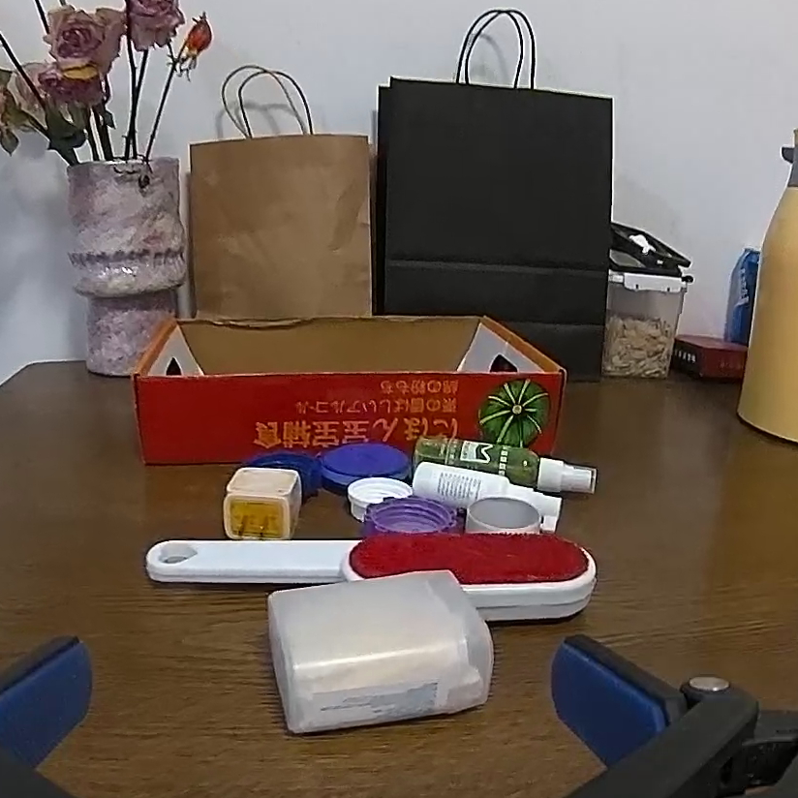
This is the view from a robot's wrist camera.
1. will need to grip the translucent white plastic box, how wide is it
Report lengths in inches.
3.5 inches
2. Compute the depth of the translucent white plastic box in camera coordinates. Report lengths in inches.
10.9 inches
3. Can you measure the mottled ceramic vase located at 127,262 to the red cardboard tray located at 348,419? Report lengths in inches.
13.6 inches
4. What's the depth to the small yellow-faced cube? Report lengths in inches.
16.7 inches
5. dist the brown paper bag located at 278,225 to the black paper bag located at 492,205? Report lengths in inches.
9.3 inches
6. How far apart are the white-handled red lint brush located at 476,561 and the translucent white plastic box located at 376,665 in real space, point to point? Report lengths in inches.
4.2 inches
